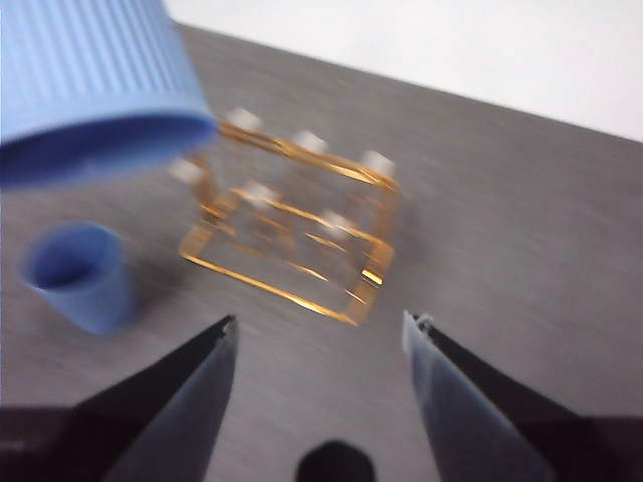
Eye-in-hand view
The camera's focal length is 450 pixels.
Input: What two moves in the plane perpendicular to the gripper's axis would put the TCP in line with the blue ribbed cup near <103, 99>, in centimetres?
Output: Left 7 cm / up 6 cm
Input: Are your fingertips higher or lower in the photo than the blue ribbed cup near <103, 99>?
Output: Lower
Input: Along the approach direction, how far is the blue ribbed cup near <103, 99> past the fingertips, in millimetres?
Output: 26 mm
